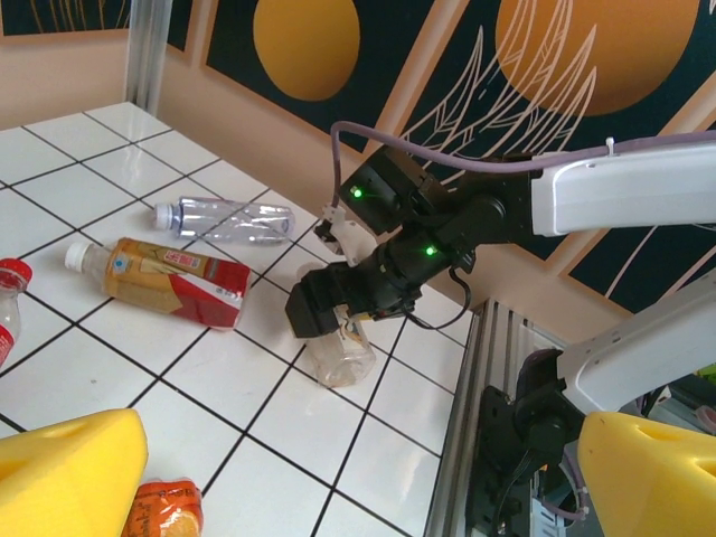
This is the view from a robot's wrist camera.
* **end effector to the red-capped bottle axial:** 28.9 centimetres
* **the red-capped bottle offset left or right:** 31.5 centimetres to the left
